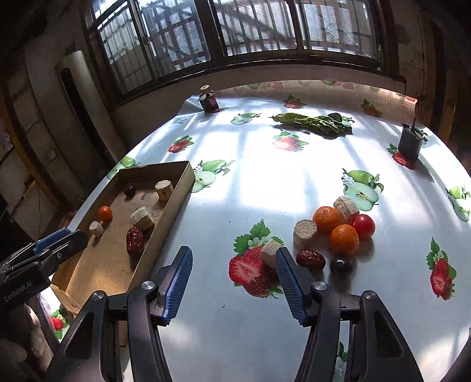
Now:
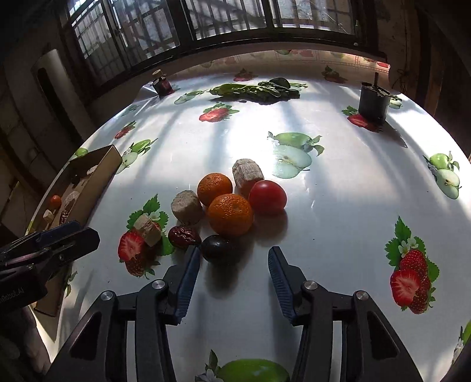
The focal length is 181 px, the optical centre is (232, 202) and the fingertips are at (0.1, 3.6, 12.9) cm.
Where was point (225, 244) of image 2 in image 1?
[350, 262]
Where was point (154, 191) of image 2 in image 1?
[257, 216]
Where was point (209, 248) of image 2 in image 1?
[341, 265]
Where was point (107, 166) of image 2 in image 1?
[184, 183]
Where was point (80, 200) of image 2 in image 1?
[162, 219]
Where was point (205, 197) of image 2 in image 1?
[325, 226]
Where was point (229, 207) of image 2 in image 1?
[351, 235]
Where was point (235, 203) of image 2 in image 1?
[352, 232]
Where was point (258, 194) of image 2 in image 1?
[360, 224]
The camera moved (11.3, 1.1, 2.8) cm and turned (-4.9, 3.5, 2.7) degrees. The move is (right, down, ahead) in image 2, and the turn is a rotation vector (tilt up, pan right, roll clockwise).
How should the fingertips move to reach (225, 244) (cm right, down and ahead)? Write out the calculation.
Same point in image 1: (350, 262)
Lens distortion: too large to triangulate
Estimated depth ≈ 12.6 cm
Right of the camera = (x - centre x) * depth / focal length = (225 - 232) * 12.6 / 181 = -0.5 cm
Down from the camera = (y - centre y) * depth / focal length = (244 - 202) * 12.6 / 181 = 2.9 cm
Offset = (right, down, depth) - fingertips = (-0.5, 2.9, 12.6) - (0.1, 3.6, 12.9) = (-0.6, -0.7, -0.3) cm
Between the fingers? yes
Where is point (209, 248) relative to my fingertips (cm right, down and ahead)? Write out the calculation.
Same point in image 1: (341, 265)
Lens distortion: too large to triangulate
Estimated depth ≈ 12.6 cm
Right of the camera = (x - centre x) * depth / focal length = (209 - 232) * 12.6 / 181 = -1.6 cm
Down from the camera = (y - centre y) * depth / focal length = (248 - 202) * 12.6 / 181 = 3.2 cm
Offset = (right, down, depth) - fingertips = (-1.6, 3.2, 12.6) - (0.1, 3.6, 12.9) = (-1.7, -0.4, -0.3) cm
Between the fingers? yes
